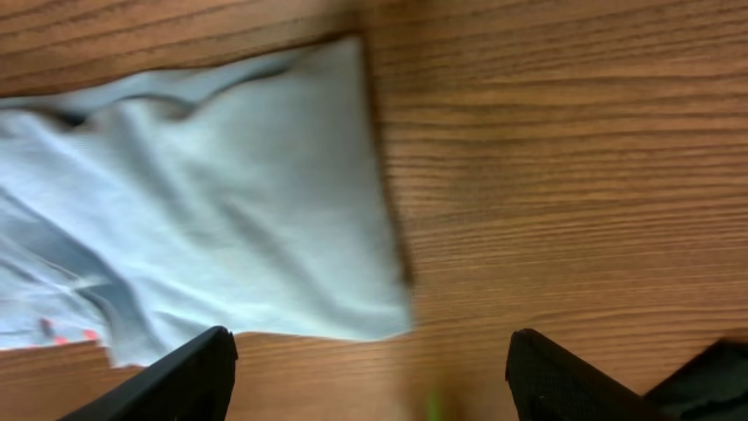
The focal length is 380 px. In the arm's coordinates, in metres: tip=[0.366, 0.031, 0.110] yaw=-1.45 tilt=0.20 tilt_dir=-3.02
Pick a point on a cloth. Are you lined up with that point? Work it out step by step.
Cloth: pixel (195, 220)
Going straight down, the gripper lands at: (372, 142)
Error right in the image ≈ -0.102 m
Error up in the image ≈ -0.050 m
Image right, in the arm's axes = (cos(yaw), sin(yaw)) = (cos(-1.45), sin(-1.45)) = (0.121, -0.993)
Image up, in the arm's axes = (-sin(yaw), cos(yaw)) = (0.993, 0.121)
Move = error right × image right + error up × image up = -0.102 × (0.121, -0.993) + (-0.050) × (0.993, 0.121) = (-0.062, 0.095) m
Goal = tip + move = (0.366, 0.031) + (-0.062, 0.095) = (0.304, 0.126) m
Distance to move = √((-0.062)² + 0.095²) = 0.113 m
Lined up (within 0.02 m)? 0.113 ≥ 0.02, so no
